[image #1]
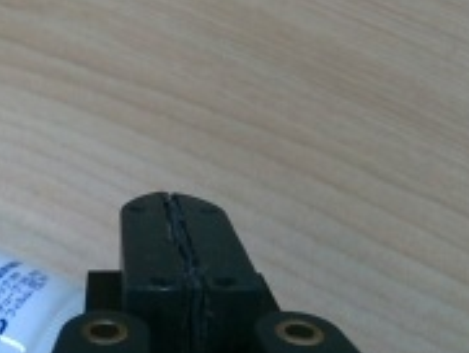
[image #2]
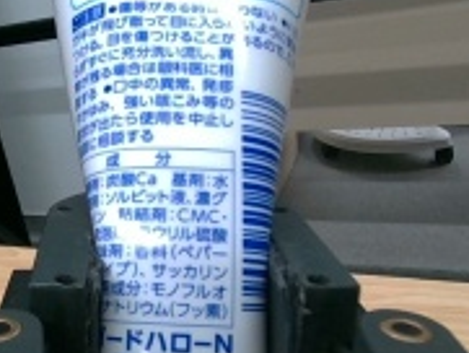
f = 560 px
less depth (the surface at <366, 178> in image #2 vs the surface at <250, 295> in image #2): the surface at <250, 295> in image #2
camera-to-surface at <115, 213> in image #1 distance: 15cm
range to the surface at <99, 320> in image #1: 7cm
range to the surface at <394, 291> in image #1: 15cm
